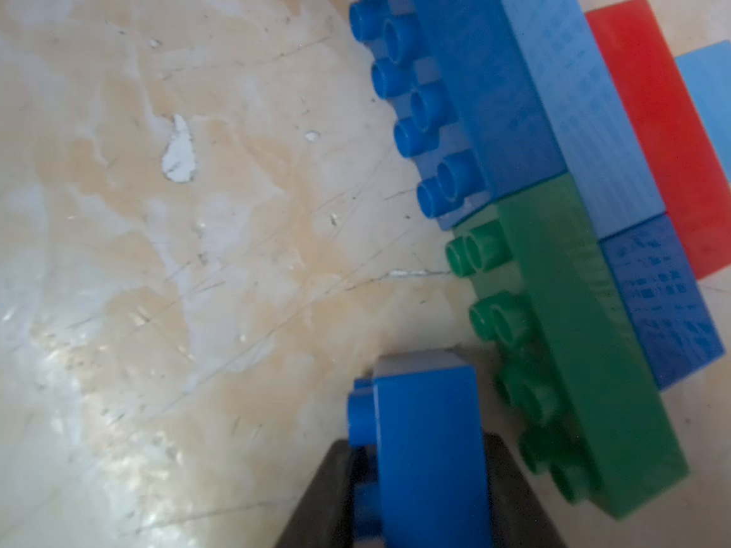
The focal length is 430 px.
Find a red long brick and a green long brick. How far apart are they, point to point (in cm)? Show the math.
Red long brick: at (692, 183), depth ≈ 10.3 cm
Green long brick: at (574, 375), depth ≈ 8.7 cm
Offset in the image plane ≈ 5.2 cm
Depth offset = 10.3 − 8.7 = 1.6 cm
Straight-line distance = √(offset in the image plane² + depth offset²) = √(5.2² + 1.6²) = 5.4 cm
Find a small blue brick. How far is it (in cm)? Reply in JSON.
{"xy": [646, 257], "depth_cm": 9.5}
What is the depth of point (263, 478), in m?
0.101
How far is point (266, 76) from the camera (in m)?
0.117
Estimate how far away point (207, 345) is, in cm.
10.3
